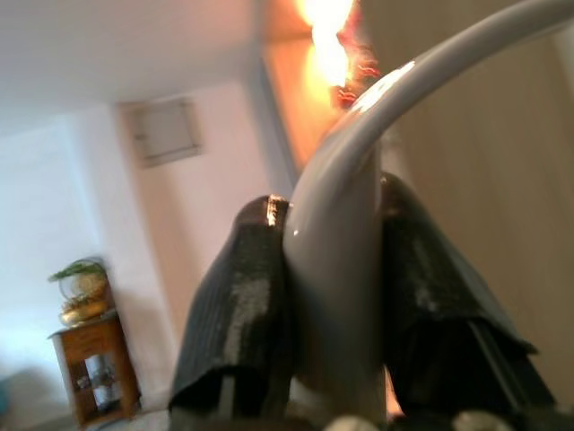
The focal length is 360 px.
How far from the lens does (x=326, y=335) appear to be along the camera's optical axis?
68mm

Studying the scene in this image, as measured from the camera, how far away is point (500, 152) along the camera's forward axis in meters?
0.800

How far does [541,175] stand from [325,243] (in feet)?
2.981

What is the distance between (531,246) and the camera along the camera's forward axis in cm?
78.0

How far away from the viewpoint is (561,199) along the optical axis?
0.783m

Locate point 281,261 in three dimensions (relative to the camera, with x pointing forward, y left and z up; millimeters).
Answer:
(66, 1, -9)

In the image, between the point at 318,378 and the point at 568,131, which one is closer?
the point at 318,378

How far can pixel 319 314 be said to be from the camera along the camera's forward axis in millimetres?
67

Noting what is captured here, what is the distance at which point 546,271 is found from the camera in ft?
2.569

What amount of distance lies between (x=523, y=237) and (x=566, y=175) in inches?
6.56

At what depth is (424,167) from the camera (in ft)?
2.582

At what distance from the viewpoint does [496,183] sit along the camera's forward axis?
2.543 feet

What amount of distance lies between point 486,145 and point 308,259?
2.849 ft

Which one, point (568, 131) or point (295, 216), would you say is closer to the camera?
point (295, 216)

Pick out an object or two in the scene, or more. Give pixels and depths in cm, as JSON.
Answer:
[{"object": "long dustpan handle", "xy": [336, 259], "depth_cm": 6.4}]

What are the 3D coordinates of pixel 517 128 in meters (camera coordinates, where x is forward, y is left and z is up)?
(0.804, -0.521, 0.184)

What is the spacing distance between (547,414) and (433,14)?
3.161 feet
